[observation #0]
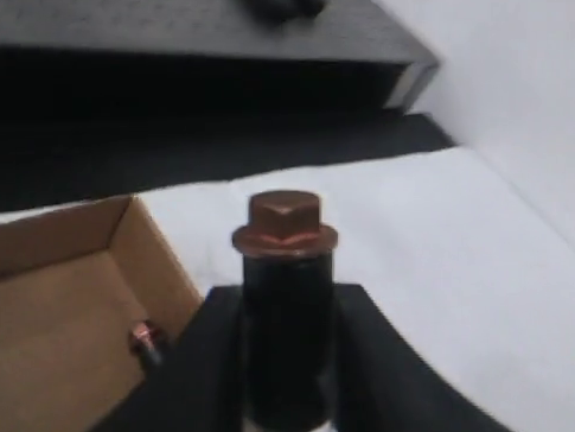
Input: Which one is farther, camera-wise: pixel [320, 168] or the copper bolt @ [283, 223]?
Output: pixel [320, 168]
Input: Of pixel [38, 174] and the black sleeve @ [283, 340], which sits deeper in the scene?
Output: pixel [38, 174]
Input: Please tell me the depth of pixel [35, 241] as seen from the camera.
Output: around 38 centimeters
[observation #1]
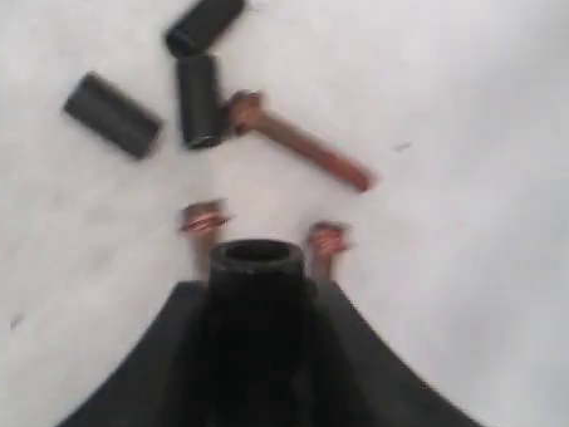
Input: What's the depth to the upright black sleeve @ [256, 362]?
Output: around 11 centimeters
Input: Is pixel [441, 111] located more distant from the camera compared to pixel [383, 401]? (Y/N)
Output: Y
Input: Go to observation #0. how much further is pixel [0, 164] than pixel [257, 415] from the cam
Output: around 32 centimeters
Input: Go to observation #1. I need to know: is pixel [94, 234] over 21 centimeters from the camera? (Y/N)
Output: Y
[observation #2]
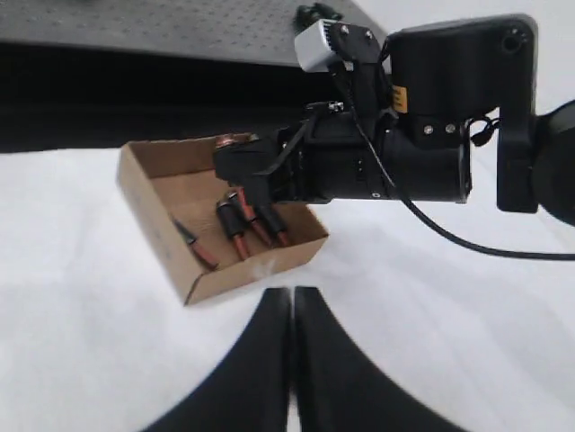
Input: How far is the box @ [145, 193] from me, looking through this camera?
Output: around 39 centimeters
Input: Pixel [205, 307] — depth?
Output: around 38 centimeters
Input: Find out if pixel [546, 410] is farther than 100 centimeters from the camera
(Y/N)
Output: N
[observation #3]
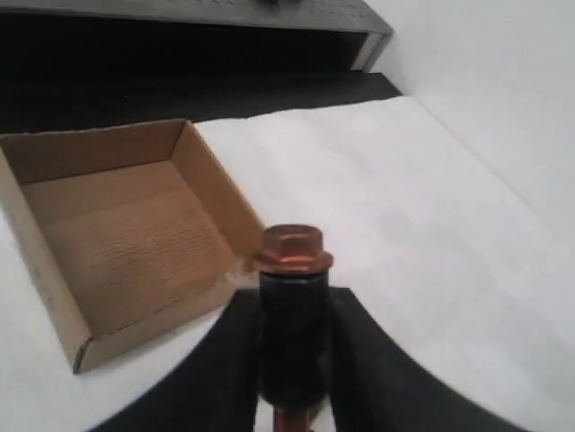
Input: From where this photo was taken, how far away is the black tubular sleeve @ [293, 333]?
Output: around 10 centimeters
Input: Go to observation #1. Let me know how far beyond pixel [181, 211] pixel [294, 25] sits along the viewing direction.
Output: around 6 centimeters
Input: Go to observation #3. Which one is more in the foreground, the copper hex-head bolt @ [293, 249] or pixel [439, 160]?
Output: the copper hex-head bolt @ [293, 249]
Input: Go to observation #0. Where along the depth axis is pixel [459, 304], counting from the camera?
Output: around 53 centimeters
